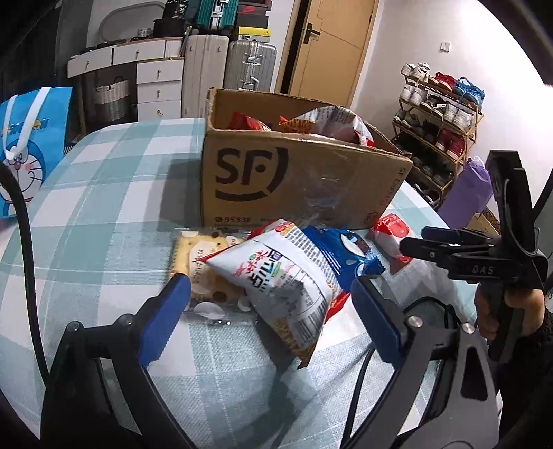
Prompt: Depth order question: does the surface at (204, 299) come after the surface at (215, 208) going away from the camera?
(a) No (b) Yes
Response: (a)

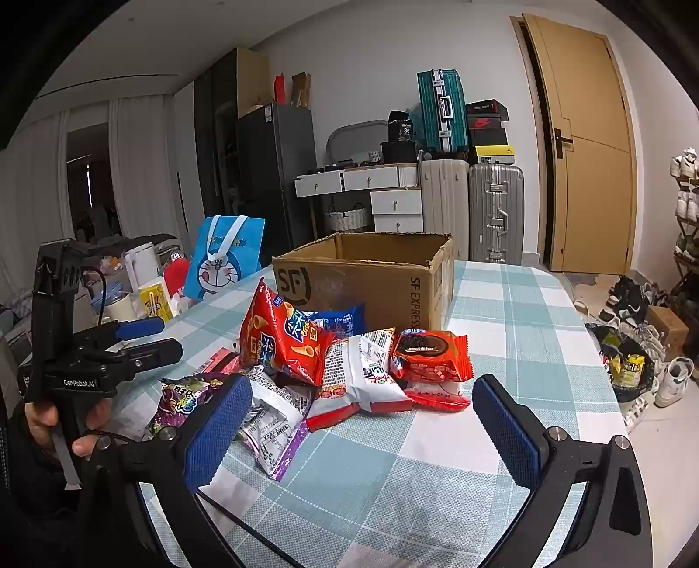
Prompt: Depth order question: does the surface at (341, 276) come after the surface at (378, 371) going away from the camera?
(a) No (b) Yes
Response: (b)

